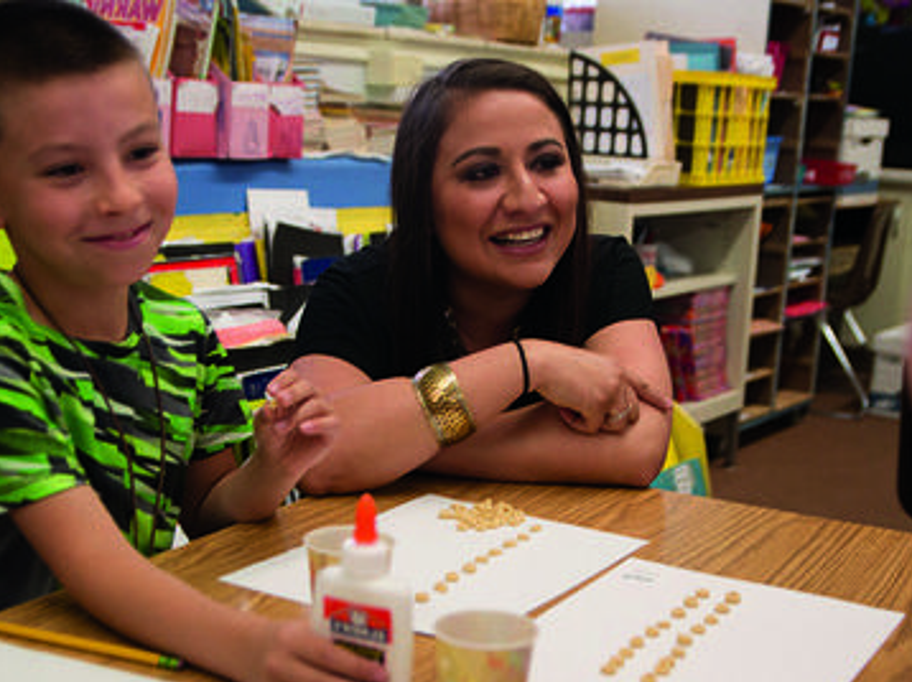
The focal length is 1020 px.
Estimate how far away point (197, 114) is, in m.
2.178
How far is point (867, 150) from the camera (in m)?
4.625
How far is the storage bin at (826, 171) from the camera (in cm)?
438.7
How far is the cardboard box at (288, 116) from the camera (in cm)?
236.9
